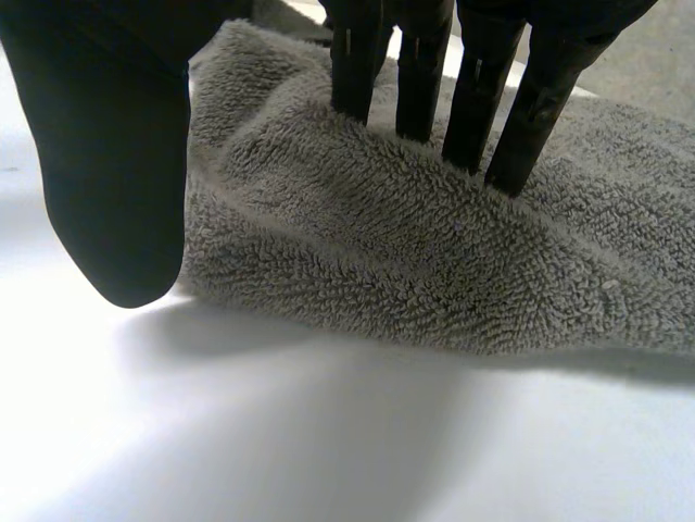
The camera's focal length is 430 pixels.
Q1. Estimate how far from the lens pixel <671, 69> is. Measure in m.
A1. Approx. 0.611 meters.

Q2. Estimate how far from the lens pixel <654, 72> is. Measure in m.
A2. Approx. 0.628 meters.

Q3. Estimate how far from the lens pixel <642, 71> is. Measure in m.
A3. Approx. 0.638 meters.

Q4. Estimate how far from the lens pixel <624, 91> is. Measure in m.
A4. Approx. 0.661 meters.

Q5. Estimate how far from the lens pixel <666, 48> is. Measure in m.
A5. Approx. 0.611 meters.

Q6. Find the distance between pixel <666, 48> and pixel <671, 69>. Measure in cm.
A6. Approx. 3.1 centimeters.

